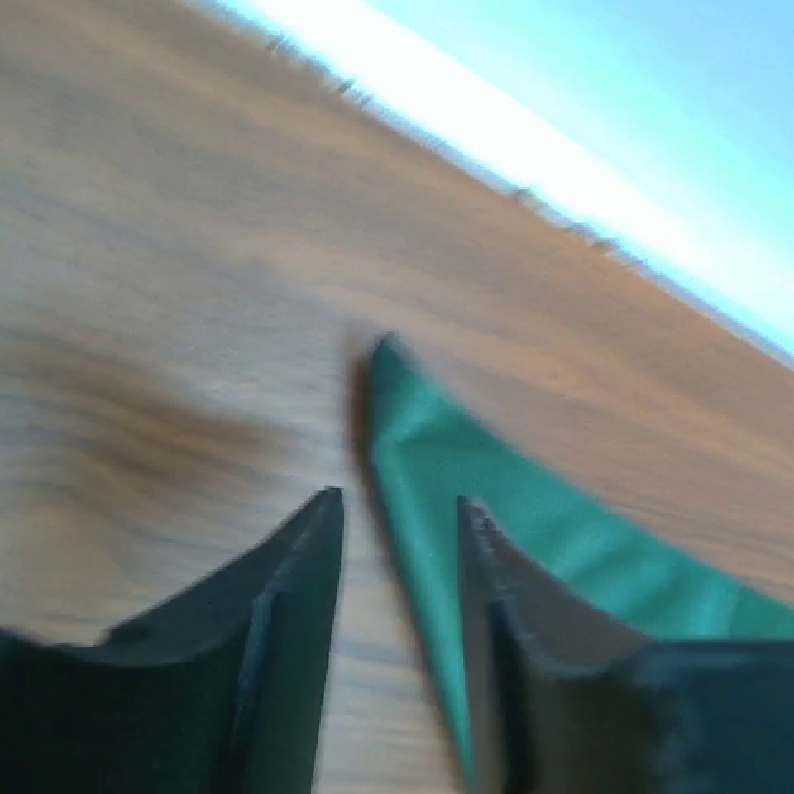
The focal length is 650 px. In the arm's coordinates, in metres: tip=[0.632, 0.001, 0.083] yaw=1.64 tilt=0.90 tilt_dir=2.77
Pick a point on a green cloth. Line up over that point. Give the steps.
Green cloth: at (432, 455)
Spot straight below the gripper: (309, 470)
Gap right in the image ≈ 0.043 m
Gap up in the image ≈ 0.002 m
Image right, in the arm's axes = (cos(yaw), sin(yaw)) = (cos(1.64), sin(1.64)) = (-0.069, 0.998)
Image up, in the arm's axes = (-sin(yaw), cos(yaw)) = (-0.998, -0.069)
Move = gap right × image right + gap up × image up = 0.043 × (-0.069, 0.998) + 0.002 × (-0.998, -0.069) = (-0.005, 0.043) m
Goal = tip + move = (0.632, 0.001) + (-0.005, 0.043) = (0.627, 0.044) m
Distance to move = √((-0.005)² + 0.043²) = 0.043 m
Lined up already (within 0.02 m)? 0.043 ≥ 0.02, so no
